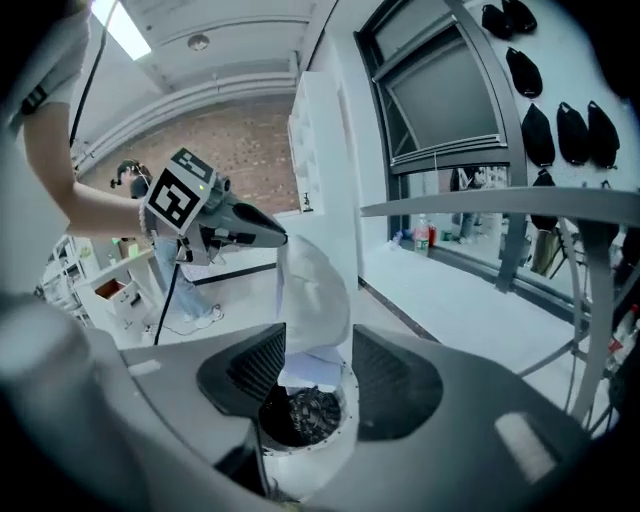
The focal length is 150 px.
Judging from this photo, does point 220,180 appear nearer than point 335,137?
Yes

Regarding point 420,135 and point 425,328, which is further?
point 420,135

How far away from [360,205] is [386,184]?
29.8cm

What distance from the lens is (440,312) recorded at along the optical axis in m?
0.608

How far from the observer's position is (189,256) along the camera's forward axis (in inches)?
7.32

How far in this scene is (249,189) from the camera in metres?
1.872

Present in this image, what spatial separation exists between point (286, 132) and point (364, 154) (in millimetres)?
1402

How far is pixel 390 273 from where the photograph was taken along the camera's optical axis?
967 mm

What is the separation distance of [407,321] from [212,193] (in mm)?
1154

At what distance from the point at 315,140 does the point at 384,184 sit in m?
0.645

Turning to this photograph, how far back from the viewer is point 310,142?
3.337 feet

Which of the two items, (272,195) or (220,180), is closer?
(220,180)

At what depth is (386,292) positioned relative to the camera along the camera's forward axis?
1.053m

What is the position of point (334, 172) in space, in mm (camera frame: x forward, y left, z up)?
(1022, -131, 552)

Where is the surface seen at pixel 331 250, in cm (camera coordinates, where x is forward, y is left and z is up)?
(117.2, -11.8, -1.2)

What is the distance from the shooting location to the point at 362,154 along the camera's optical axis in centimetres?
102.0

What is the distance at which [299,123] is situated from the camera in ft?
3.913
